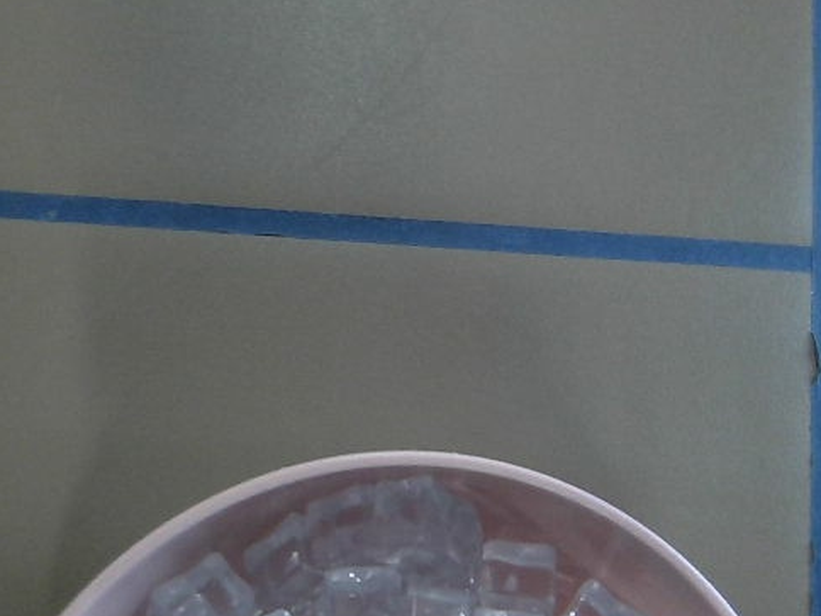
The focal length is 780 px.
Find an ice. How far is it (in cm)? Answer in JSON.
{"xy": [516, 569], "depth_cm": 23.5}
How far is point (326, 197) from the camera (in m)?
0.291
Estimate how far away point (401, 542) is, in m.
0.226
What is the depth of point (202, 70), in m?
0.292
